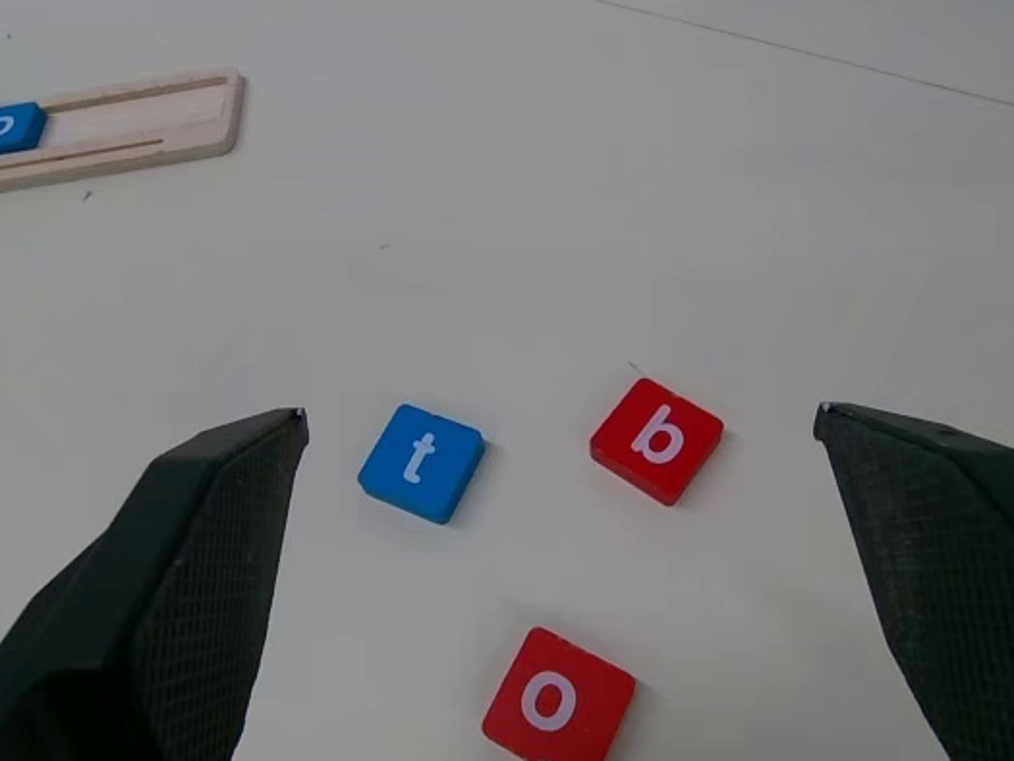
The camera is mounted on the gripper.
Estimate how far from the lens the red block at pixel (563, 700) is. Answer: roughly 19.9 cm
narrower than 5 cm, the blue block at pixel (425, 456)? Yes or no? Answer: yes
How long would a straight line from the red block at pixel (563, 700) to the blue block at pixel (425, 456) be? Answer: roughly 8.5 cm
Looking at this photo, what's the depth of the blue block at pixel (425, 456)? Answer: roughly 24.6 cm
